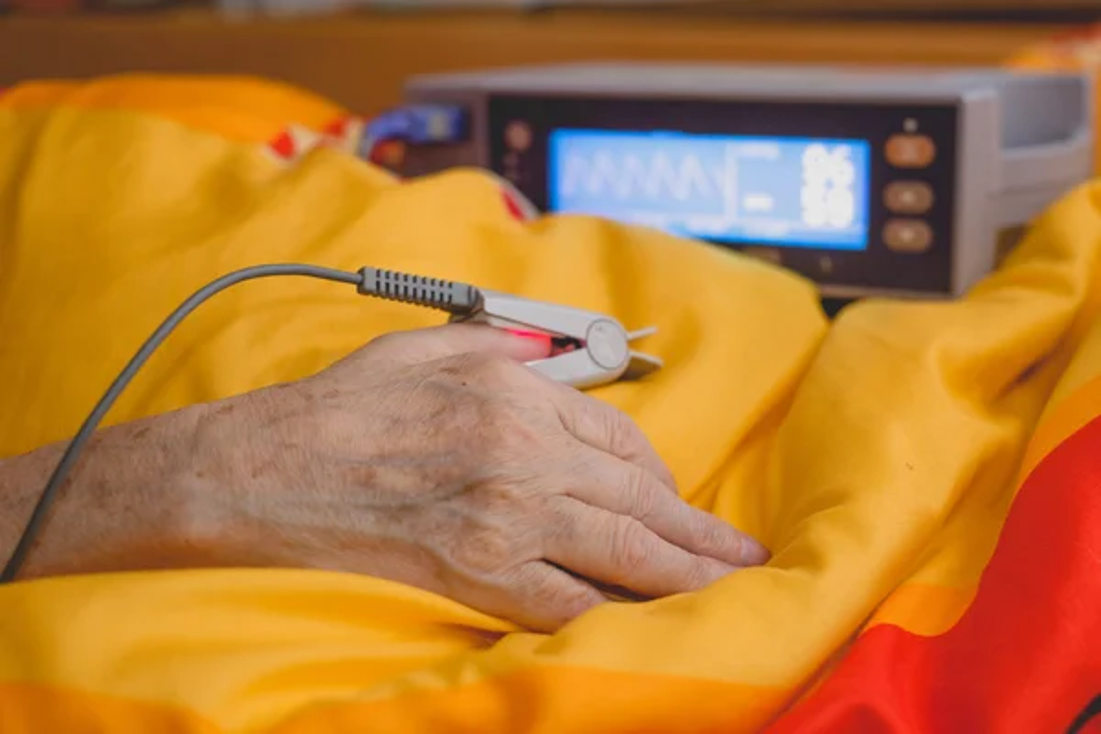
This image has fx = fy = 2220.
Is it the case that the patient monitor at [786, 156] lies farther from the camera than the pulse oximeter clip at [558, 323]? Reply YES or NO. YES.
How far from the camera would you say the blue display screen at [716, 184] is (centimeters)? About 80.3 cm.
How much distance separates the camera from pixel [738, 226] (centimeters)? Looks like 80.3 cm.
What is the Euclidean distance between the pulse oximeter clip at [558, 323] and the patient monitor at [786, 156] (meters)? About 0.181 m.
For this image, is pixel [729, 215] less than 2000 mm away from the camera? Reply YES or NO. YES.
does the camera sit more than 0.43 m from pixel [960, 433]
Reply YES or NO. YES.
